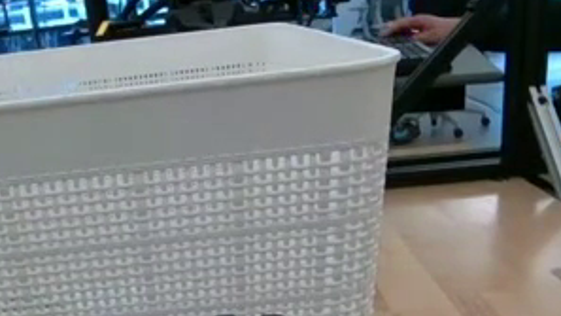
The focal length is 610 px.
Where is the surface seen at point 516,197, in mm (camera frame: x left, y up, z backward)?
(-252, -46, -707)

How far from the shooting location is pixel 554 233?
0.609m

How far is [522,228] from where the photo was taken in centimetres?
62.4

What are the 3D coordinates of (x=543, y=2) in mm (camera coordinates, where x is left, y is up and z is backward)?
(-276, 163, -727)

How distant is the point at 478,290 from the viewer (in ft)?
1.661

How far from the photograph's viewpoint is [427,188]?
0.753m

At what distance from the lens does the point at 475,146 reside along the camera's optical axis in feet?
2.801

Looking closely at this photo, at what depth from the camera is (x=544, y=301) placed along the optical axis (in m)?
0.481

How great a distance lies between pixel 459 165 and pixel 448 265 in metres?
0.254

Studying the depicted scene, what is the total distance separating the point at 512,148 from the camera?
30.42 inches

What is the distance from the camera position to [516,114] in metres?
0.764

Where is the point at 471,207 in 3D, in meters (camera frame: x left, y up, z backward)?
(-0.200, -0.055, -0.689)

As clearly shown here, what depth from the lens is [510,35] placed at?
0.743 meters
